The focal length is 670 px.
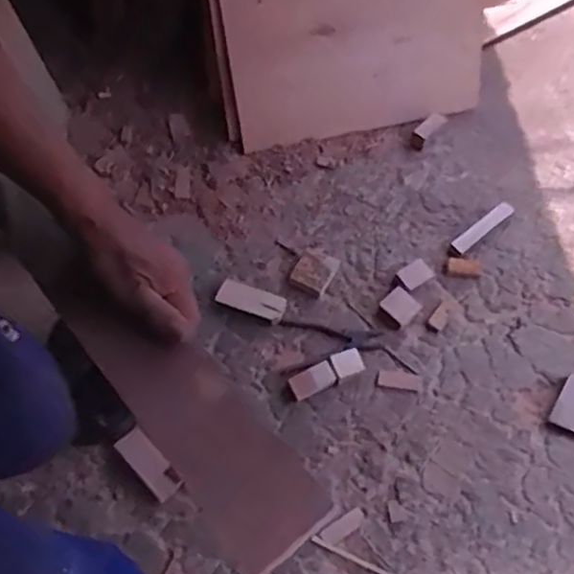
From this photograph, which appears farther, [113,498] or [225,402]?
[113,498]

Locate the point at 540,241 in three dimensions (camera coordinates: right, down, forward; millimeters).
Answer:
(510, -90, 1347)

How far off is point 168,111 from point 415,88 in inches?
20.84

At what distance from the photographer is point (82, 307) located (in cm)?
57.4

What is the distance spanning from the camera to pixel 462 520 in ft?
3.565

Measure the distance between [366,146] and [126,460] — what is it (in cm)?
81.2

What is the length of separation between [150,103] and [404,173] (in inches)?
22.37

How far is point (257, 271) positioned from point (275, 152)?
0.931 feet

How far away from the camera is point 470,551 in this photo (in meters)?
1.060

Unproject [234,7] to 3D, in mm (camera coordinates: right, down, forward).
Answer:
(-98, -524, 1297)

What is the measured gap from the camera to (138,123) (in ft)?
4.911

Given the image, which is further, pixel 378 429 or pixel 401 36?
pixel 401 36

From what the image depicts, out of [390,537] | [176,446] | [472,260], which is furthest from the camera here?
[472,260]

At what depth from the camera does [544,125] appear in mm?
1496

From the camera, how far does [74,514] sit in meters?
1.125

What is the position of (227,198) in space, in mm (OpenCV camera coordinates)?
(-123, -182, 1414)

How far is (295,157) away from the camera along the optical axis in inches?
57.15

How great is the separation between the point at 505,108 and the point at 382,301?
579mm

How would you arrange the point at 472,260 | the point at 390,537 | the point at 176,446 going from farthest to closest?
the point at 472,260 > the point at 390,537 > the point at 176,446

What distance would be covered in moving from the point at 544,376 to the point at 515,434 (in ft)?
0.436

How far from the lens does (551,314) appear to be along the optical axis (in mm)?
1274

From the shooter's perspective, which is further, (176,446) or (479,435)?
(479,435)

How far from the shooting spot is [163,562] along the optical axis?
1082 mm
